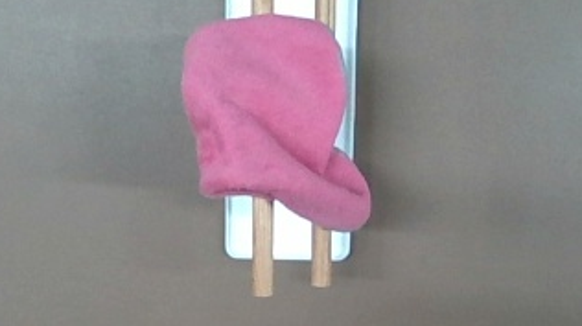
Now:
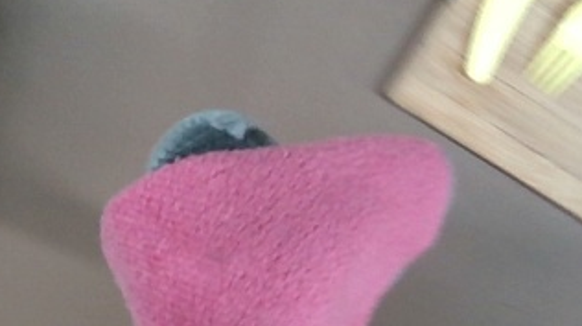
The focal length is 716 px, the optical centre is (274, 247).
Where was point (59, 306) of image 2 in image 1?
[458, 310]
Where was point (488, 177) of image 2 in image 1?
out of view
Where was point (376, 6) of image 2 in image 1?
out of view
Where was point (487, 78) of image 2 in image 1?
out of view
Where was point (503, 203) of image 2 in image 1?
out of view
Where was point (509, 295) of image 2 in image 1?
out of view
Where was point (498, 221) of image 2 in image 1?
out of view
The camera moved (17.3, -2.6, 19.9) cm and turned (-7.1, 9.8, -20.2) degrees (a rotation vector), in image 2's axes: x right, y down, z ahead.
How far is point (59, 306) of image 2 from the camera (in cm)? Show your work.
In image 1: (458, 310)
Lens distortion: small
Corrected for the turn = (458, 310) rotated by (7.1, -9.8, 20.2) degrees = (317, 259)
Disparity in x = 317 - 59 = 258 px
Pixels from centre = 317 - 274 = 43 px
Depth = (focal length · move right - pixels from centre · move ahead) / disparity = (716 · 17.3 - 43 · 19.9) / 258 = (12386.8 - 855.7) / 258 = 11531.1 / 258 = 44.7 cm
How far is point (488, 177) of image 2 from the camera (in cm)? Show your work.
In image 1: out of view, so can't triangulate
Depth by eye ≈ 43.0 cm
